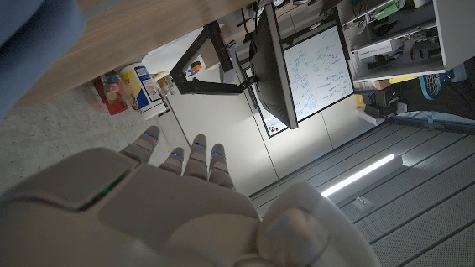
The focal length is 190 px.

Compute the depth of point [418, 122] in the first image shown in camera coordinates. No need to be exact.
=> 2.2 m
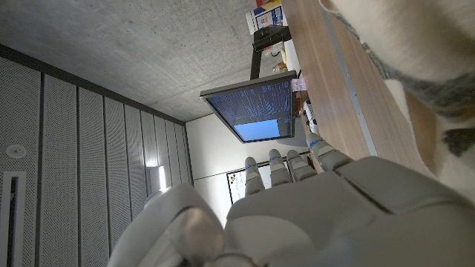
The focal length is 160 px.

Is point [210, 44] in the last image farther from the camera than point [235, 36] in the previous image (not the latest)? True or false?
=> True
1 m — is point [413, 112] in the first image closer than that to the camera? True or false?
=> False
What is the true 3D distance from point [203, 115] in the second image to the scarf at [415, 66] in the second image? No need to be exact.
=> 2.6 m
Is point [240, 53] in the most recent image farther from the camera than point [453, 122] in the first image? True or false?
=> False
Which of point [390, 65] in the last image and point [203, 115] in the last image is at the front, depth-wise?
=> Point [390, 65] in the last image
